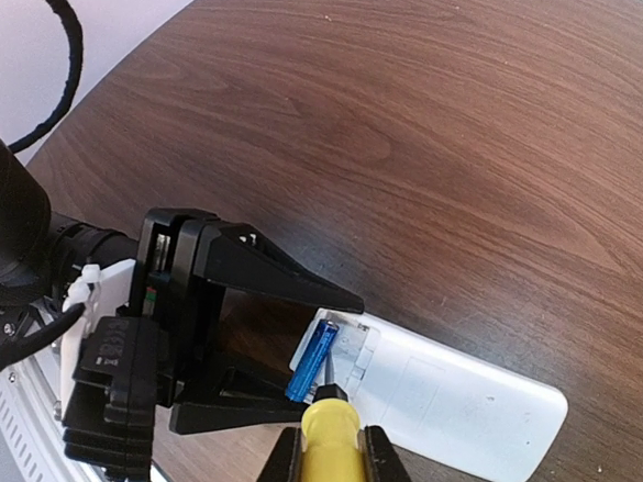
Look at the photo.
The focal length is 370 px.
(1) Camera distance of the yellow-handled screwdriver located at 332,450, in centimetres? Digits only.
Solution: 7.6
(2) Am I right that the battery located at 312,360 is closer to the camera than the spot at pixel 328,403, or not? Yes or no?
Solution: No
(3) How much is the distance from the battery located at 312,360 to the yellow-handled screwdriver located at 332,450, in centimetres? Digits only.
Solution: 9.4
